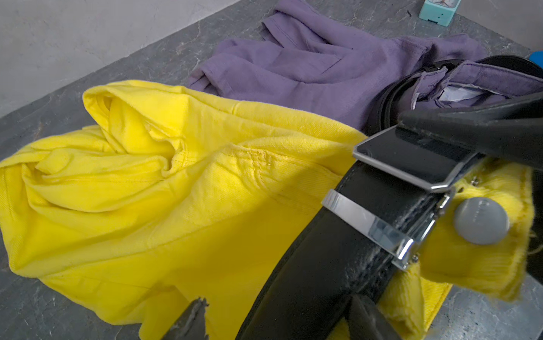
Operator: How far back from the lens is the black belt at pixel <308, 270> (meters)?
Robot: About 0.099 meters.
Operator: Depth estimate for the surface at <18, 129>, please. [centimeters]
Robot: Its depth is about 42.9 centimeters.
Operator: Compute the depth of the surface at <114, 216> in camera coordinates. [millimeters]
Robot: 289 millimeters or so.
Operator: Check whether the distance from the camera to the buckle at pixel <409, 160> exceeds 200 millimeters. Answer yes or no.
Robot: No.
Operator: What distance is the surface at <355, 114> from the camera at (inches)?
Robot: The surface at <355, 114> sits about 13.8 inches away.
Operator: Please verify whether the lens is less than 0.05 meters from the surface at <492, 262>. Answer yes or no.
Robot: No.
